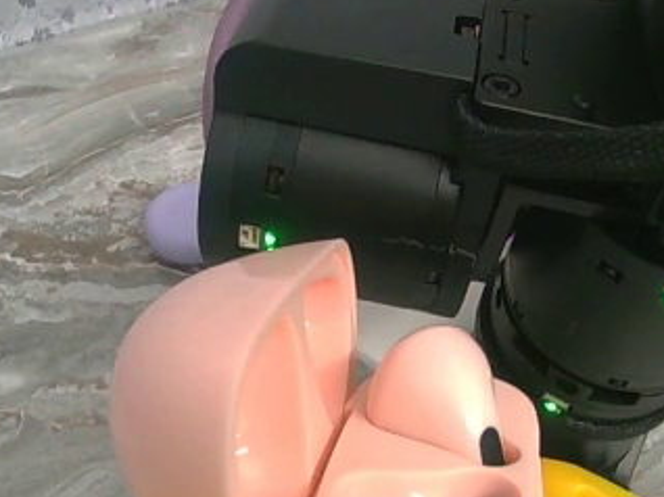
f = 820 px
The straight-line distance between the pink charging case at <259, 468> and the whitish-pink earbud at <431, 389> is 2.0 cm.
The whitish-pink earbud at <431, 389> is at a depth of 8.0 cm.
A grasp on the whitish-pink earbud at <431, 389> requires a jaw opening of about 1.2 cm.
